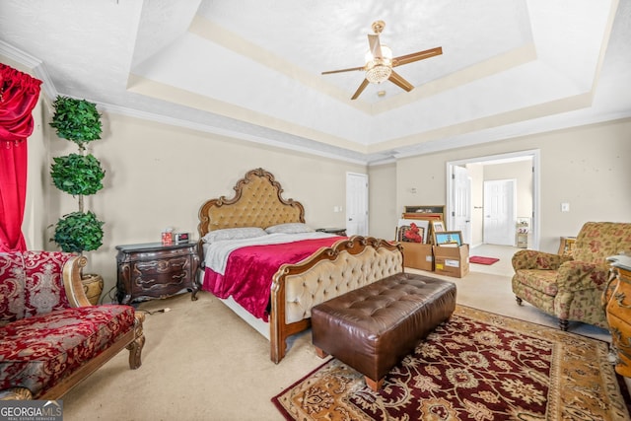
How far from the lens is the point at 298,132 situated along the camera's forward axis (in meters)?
4.55

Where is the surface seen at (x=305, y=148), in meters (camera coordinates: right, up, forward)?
(-0.23, 1.41, 5.35)

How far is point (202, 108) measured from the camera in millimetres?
3418

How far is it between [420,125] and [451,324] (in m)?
3.82

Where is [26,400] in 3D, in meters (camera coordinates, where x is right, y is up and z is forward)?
(-1.35, -0.89, 1.10)

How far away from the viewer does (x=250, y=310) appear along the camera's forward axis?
230cm

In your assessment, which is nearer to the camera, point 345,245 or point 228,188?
point 345,245

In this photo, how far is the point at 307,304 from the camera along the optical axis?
206 cm

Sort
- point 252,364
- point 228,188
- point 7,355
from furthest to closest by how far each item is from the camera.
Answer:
point 228,188 > point 252,364 > point 7,355

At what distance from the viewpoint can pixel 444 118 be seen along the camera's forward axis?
4527 millimetres

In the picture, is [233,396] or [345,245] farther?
[345,245]

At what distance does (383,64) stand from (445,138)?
3028 mm

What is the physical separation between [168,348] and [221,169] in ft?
9.27

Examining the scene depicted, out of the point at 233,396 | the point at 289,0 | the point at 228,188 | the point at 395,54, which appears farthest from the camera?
the point at 228,188

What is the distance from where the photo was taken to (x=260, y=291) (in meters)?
2.22

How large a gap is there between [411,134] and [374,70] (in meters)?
3.11

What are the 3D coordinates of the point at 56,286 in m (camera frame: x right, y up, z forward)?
(-1.90, -0.56, 1.73)

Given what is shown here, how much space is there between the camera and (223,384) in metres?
1.75

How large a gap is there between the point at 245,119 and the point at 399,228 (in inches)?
154

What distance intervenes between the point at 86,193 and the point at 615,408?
4.82 meters

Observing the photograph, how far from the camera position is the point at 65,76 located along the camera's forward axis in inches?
99.8

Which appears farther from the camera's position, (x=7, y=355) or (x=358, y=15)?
(x=358, y=15)

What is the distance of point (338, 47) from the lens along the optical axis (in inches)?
121
